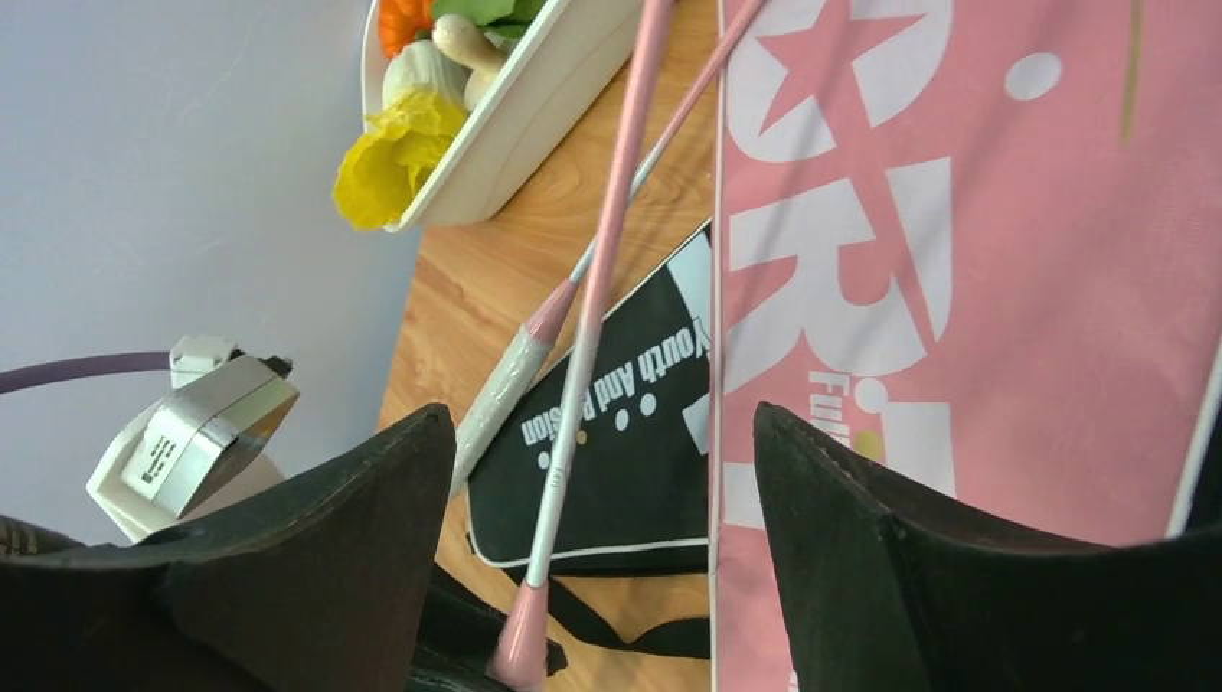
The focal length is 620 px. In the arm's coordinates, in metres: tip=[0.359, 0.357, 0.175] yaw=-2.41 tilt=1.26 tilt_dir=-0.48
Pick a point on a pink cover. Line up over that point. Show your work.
Pink cover: at (969, 237)
Going straight down, the gripper lands at: (855, 439)
Error right in the image ≈ 0.050 m
Error up in the image ≈ 0.066 m
Image right, in the arm's axes = (cos(yaw), sin(yaw)) = (cos(-2.41), sin(-2.41)) = (-0.744, -0.668)
Image up, in the arm's axes = (-sin(yaw), cos(yaw)) = (0.668, -0.744)
Move = error right * image right + error up * image up = 0.050 * (-0.744, -0.668) + 0.066 * (0.668, -0.744) = (0.007, -0.083) m
Goal = tip + move = (0.359, 0.357) + (0.007, -0.083) = (0.366, 0.274) m
Distance to move = sqrt(0.007^2 + (-0.083)^2) = 0.083 m
Lined up before moving (within 0.02 m)? 0.083 >= 0.02, so no
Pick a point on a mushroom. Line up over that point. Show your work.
Mushroom: at (460, 39)
Going straight down, the gripper lands at: (855, 439)
Error right in the image ≈ -0.229 m
Error up in the image ≈ 0.286 m
Image right, in the arm's axes = (cos(yaw), sin(yaw)) = (cos(-2.41), sin(-2.41)) = (-0.744, -0.668)
Image up, in the arm's axes = (-sin(yaw), cos(yaw)) = (0.668, -0.744)
Move = error right * image right + error up * image up = -0.229 * (-0.744, -0.668) + 0.286 * (0.668, -0.744) = (0.361, -0.060) m
Goal = tip + move = (0.359, 0.357) + (0.361, -0.060) = (0.720, 0.297) m
Distance to move = sqrt(0.361^2 + (-0.060)^2) = 0.366 m
Lined up before moving (within 0.02 m)? 0.366 >= 0.02, so no
